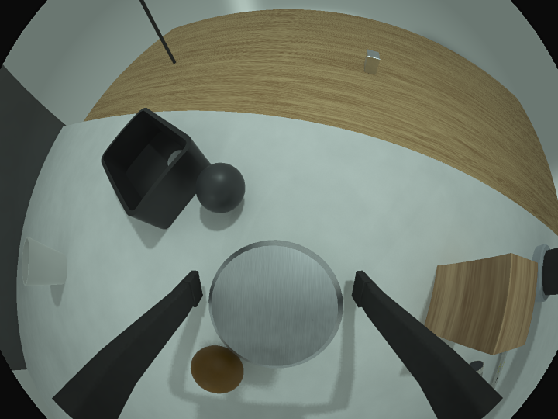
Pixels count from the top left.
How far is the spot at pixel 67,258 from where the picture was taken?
around 17.0cm

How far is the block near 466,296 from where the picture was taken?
around 7.9cm

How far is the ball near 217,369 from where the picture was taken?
around 9.1cm

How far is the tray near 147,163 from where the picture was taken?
around 19.0cm

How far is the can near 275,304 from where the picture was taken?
around 10.4cm

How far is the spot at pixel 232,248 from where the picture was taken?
around 15.2cm

